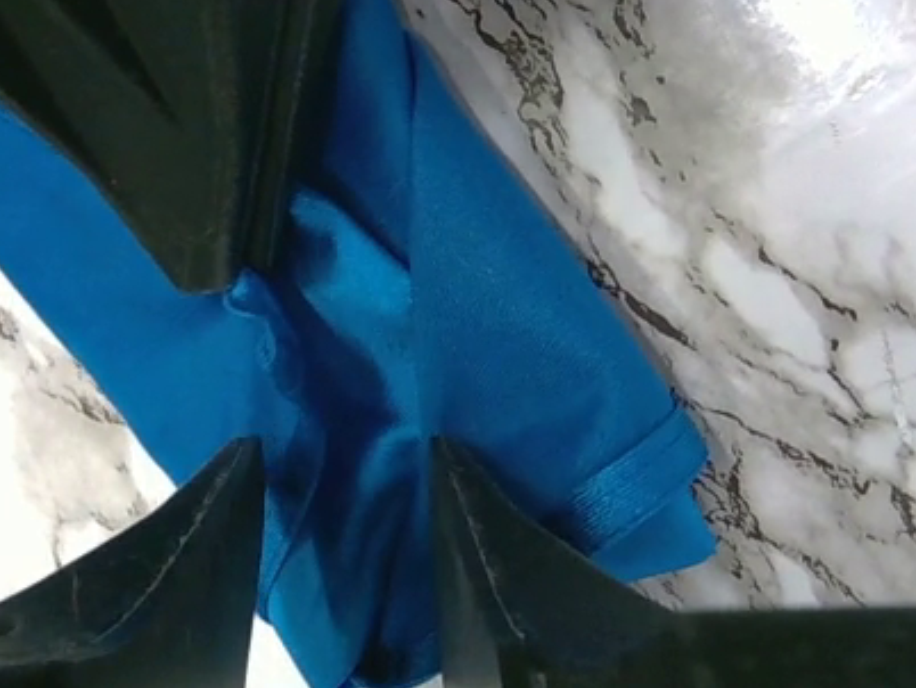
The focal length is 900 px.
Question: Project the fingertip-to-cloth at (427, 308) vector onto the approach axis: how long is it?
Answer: 1.4cm.

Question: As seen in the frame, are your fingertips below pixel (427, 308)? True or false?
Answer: True.

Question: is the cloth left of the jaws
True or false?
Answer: False.

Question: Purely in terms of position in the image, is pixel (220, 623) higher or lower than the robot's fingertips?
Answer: Lower.

